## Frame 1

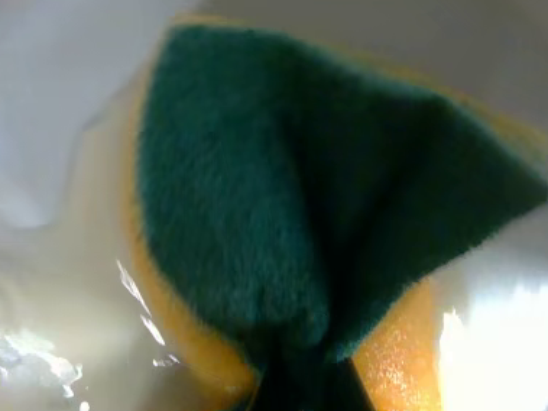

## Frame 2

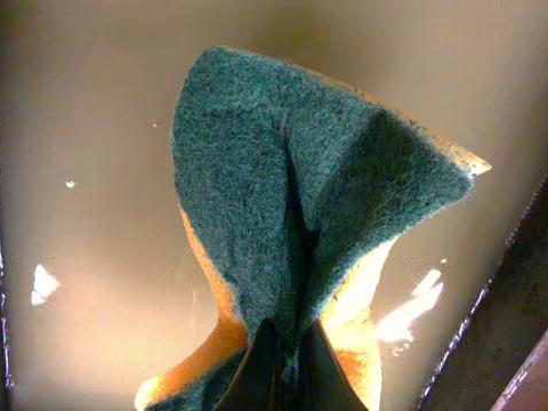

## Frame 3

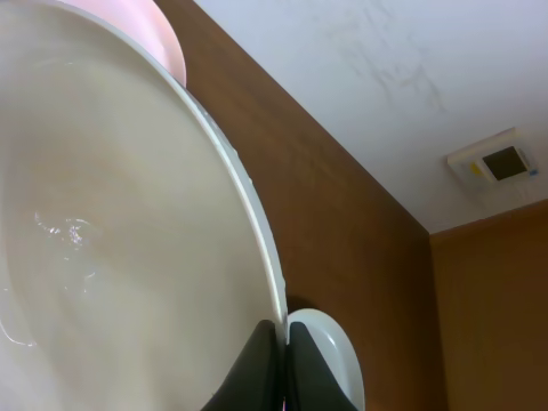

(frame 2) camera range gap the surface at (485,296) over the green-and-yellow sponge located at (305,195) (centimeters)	5.7
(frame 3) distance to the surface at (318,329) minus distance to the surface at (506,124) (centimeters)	-15.0
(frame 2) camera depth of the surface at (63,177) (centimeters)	12.9
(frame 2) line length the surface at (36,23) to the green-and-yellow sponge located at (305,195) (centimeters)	9.2
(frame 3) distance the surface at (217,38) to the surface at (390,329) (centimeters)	52.8
